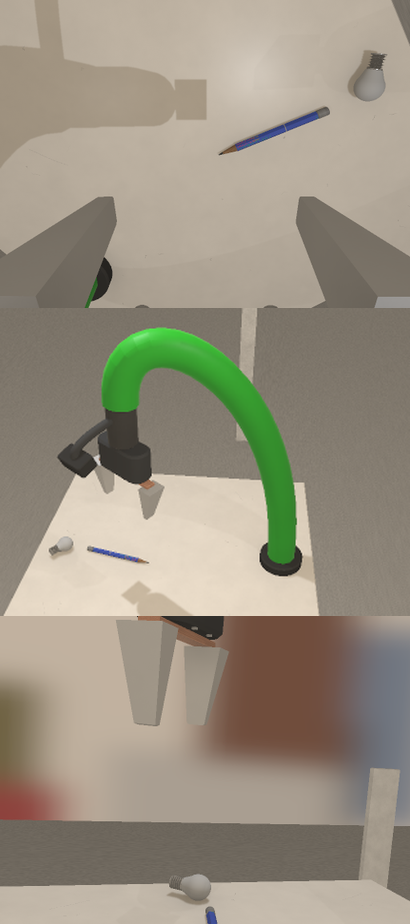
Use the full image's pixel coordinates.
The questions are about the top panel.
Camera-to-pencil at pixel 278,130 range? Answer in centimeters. 35.1 cm.
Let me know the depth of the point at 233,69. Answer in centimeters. 33.4 cm.
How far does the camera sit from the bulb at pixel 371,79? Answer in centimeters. 31.4 cm.
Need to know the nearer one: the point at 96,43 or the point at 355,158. The point at 96,43.
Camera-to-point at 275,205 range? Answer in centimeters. 40.2 cm.
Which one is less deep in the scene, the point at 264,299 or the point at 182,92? The point at 182,92.
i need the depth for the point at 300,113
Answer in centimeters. 35.4 cm.
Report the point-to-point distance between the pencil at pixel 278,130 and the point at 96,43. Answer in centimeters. 23.4 cm.
